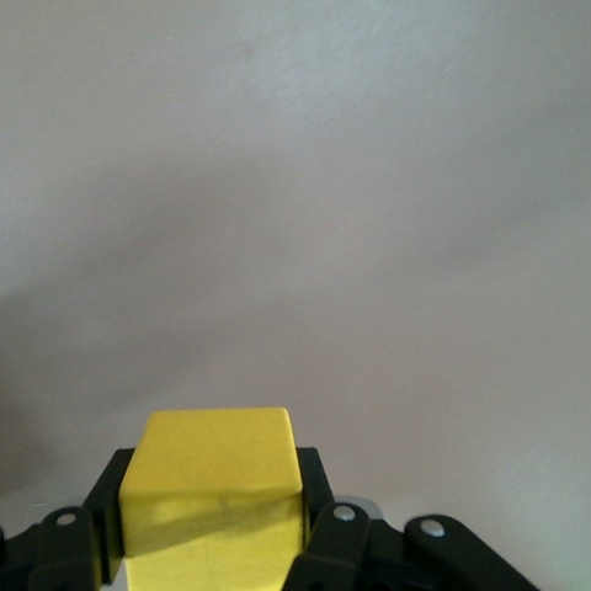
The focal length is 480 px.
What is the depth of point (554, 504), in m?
0.47
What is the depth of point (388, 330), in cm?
39.0
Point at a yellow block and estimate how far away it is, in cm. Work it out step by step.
Location: (211, 493)
Endpoints: (121, 503), (301, 498)
Size in the image = sqrt((301 - 121)^2 + (503 - 498)^2) = 180 px
True size ≈ 4.9 cm
Depth = focal length * true size / size in the image = 480 * 4.9 / 180 = 13.1 cm
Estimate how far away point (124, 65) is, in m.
0.31
